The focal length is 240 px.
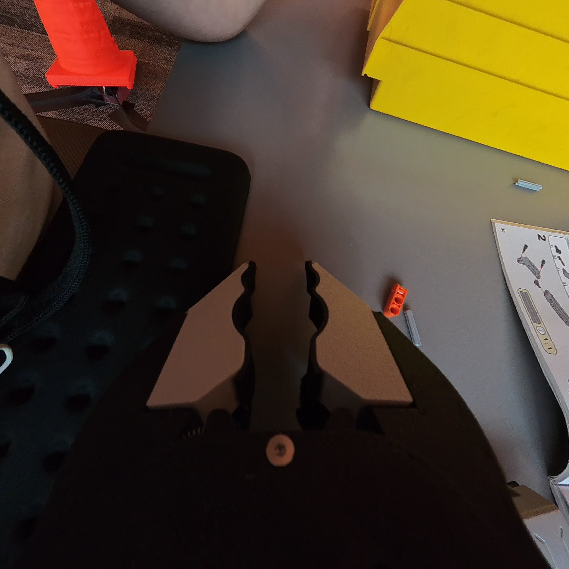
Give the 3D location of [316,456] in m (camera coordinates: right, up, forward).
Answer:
(0.007, -0.036, 0.049)

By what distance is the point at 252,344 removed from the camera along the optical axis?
0.14m

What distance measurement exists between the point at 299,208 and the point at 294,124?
8.1cm

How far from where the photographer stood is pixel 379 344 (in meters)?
0.08

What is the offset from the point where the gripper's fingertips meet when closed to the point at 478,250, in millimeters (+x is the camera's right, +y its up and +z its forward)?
(154, 13, 34)

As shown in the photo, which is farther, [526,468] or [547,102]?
[547,102]

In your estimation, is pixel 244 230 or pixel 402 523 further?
pixel 244 230

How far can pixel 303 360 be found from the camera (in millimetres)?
143

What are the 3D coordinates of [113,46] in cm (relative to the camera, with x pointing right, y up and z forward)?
(-67.0, 93.2, 93.6)

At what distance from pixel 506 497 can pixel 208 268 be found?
0.13 meters

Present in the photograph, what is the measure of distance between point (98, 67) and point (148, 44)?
1.290ft

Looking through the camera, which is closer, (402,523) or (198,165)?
(402,523)

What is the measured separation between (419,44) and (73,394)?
0.944 ft

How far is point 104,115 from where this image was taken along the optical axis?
992mm

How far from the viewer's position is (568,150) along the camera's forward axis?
21.1 cm

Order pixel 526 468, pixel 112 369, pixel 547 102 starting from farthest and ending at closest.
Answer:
pixel 547 102
pixel 526 468
pixel 112 369

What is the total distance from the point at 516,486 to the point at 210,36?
0.37 meters

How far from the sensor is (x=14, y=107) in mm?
82

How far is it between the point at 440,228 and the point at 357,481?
0.20 metres

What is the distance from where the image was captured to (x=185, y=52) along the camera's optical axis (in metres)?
0.20

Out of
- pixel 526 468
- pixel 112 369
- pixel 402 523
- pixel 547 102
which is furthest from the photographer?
pixel 547 102

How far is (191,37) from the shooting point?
0.20 m

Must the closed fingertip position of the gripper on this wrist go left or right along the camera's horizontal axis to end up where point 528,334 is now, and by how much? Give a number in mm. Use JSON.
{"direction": "right", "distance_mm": 166}

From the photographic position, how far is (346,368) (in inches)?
2.84

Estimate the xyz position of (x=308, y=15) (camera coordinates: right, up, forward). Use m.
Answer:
(0.025, 0.277, 0.246)

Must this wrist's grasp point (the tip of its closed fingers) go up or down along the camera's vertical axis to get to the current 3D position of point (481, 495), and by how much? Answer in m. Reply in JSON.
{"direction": "down", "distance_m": 0.055}

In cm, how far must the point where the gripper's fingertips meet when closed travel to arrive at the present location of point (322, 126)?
13.5
